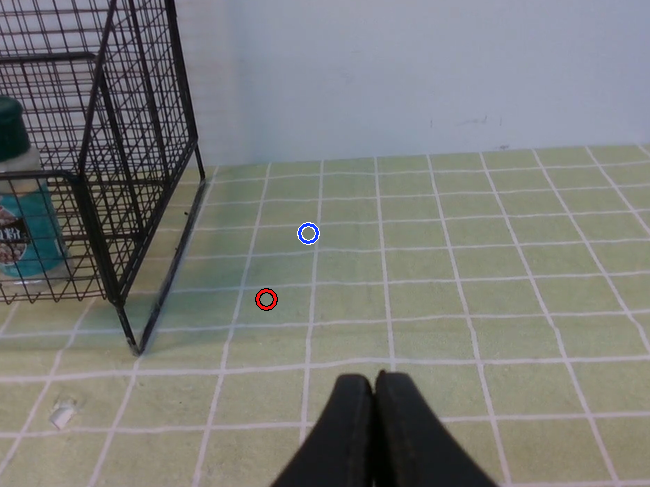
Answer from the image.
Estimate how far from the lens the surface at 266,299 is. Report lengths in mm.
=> about 412 millimetres
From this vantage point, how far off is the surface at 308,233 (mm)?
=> about 480 millimetres
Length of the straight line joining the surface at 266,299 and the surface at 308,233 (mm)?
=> about 85 millimetres
